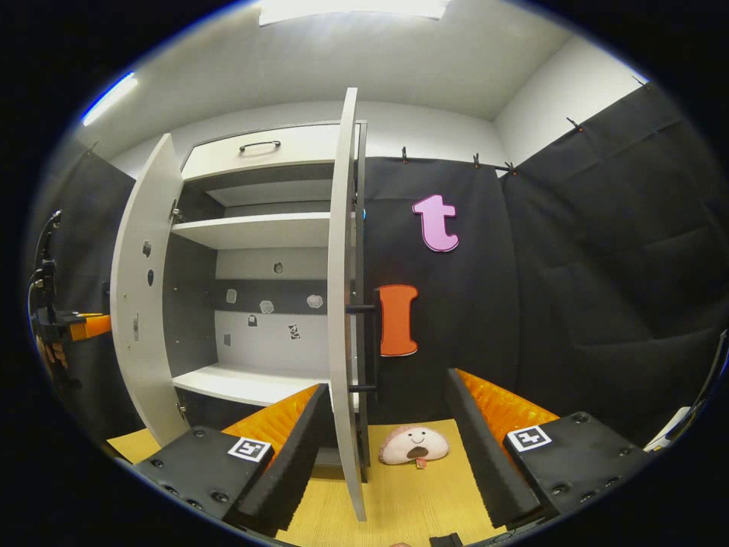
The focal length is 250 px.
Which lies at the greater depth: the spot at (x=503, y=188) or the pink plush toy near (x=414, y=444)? The spot at (x=503, y=188)
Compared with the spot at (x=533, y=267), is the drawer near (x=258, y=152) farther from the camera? No
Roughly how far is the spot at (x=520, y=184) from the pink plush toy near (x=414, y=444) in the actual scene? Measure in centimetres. 132.9 cm
